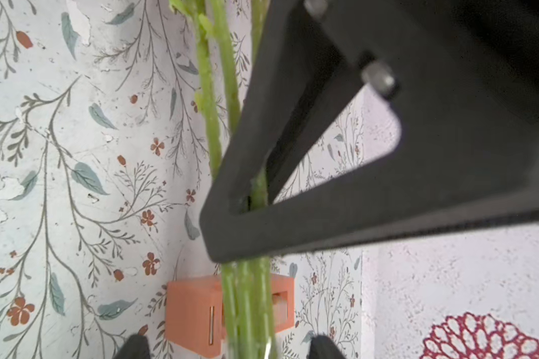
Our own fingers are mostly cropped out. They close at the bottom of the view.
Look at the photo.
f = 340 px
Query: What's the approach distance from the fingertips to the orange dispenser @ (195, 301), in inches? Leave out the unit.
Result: 5.1
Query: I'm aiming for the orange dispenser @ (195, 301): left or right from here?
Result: left
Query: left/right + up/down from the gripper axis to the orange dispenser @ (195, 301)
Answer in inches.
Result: 1.2 left / 4.7 down
